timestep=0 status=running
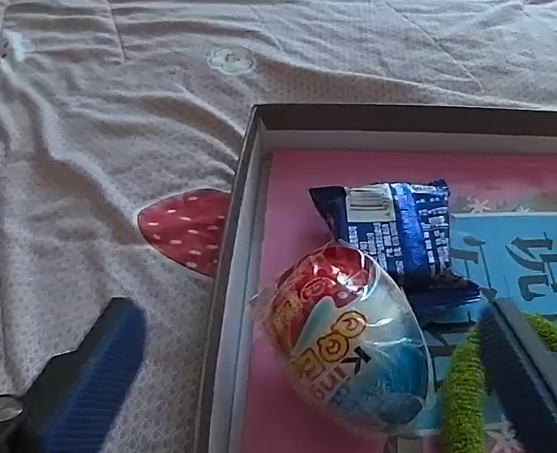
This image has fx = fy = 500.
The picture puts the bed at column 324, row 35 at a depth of 36.5 cm.
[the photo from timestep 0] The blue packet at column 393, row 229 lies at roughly 21.6 cm from the camera.
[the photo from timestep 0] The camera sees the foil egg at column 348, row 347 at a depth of 15.4 cm.
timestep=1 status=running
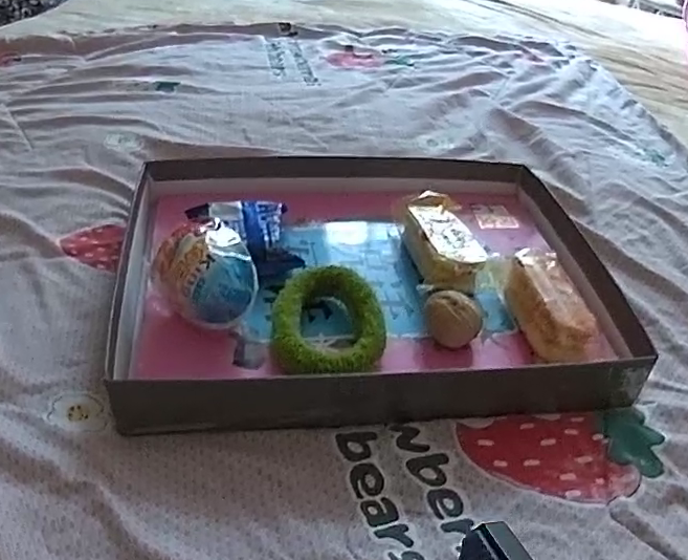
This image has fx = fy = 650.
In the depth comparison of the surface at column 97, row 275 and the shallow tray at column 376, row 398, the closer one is the shallow tray at column 376, row 398.
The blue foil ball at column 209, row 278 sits 33.6 cm from the camera.
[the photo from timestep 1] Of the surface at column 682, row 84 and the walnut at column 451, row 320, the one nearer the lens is the walnut at column 451, row 320.
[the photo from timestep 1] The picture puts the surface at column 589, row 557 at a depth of 25.9 cm.
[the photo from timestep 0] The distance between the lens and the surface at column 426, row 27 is 36.7 cm.
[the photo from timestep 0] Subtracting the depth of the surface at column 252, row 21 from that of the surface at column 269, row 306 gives -20.5 cm.
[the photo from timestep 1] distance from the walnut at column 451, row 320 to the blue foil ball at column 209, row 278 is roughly 13.6 cm
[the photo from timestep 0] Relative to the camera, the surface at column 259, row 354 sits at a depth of 20.5 cm.
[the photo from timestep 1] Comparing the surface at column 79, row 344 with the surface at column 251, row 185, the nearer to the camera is the surface at column 79, row 344.
